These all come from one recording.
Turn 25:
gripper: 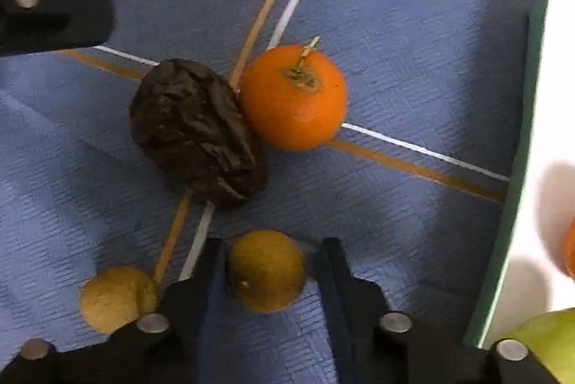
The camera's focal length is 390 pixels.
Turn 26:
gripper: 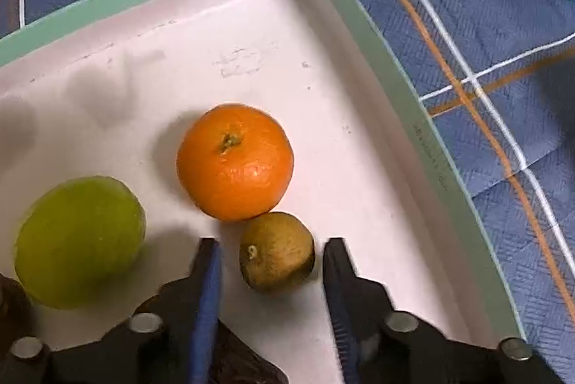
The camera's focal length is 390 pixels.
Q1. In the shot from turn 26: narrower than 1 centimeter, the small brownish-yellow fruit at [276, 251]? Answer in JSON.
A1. {"value": false}

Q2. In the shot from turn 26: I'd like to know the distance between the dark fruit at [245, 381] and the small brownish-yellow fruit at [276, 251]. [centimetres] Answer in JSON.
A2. {"value_cm": 4.1}

